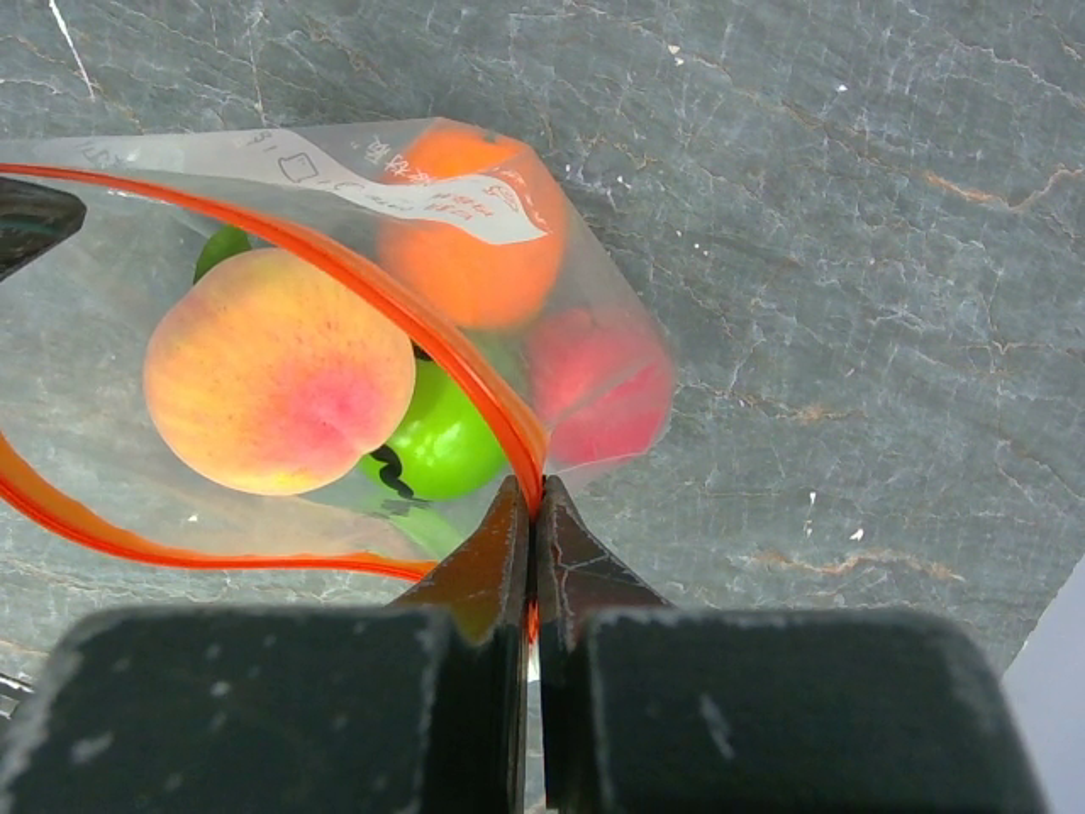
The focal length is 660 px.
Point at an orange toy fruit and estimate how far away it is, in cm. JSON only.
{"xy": [277, 377], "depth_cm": 18.8}
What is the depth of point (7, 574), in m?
0.346
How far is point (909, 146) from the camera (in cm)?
41.4
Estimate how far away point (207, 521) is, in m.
0.361
